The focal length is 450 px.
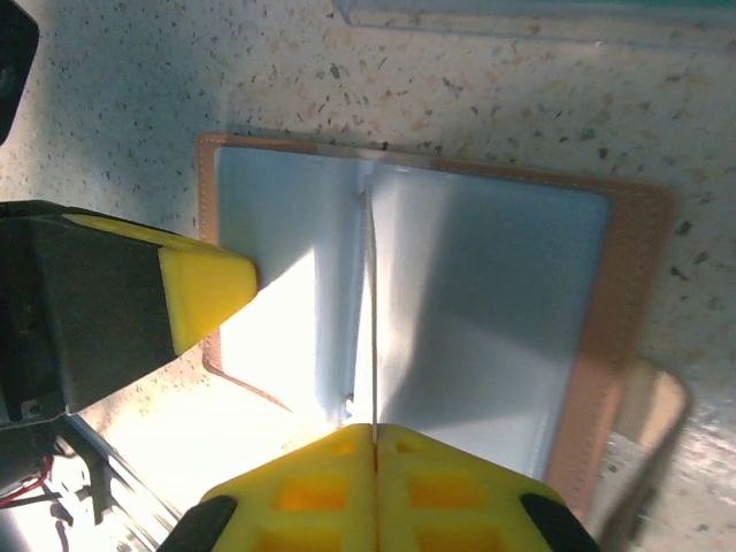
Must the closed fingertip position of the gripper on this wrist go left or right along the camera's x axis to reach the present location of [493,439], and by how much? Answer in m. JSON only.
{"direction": "right", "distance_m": 0.036}

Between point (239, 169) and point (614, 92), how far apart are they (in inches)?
4.90

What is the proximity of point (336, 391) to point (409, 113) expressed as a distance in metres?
0.099

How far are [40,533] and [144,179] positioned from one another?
0.450 meters

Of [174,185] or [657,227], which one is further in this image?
[174,185]

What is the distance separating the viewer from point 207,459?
0.239m

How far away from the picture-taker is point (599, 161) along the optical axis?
104 mm

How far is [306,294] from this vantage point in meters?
0.161

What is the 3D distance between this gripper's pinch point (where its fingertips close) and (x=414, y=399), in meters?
0.057

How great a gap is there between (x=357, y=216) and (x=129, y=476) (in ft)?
0.905

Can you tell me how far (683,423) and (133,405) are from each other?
0.281m

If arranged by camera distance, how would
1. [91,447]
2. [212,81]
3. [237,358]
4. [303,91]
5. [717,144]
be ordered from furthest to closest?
[91,447]
[237,358]
[212,81]
[303,91]
[717,144]

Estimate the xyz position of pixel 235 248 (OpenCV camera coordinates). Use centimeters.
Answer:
(-5.4, -1.3, 18.0)

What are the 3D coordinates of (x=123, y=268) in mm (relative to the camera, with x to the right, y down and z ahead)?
(-72, -4, 131)

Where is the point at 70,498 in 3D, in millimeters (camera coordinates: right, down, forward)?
(-244, 178, 364)

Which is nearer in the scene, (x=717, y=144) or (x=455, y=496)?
(x=455, y=496)

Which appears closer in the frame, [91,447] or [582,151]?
[582,151]

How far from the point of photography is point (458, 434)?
0.143 m

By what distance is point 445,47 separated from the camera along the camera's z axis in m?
0.118

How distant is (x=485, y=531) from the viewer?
0.188 feet

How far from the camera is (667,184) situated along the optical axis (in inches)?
3.84

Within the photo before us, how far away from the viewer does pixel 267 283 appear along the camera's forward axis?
0.172 meters

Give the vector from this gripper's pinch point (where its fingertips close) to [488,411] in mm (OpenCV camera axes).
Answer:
(34, 5, 42)

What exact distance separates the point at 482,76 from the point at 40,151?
27.8cm

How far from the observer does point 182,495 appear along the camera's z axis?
0.265 m

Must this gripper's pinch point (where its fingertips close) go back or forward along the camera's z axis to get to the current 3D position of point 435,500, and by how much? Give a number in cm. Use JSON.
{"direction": "back", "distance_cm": 2.2}

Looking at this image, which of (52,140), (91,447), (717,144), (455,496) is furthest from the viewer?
(91,447)
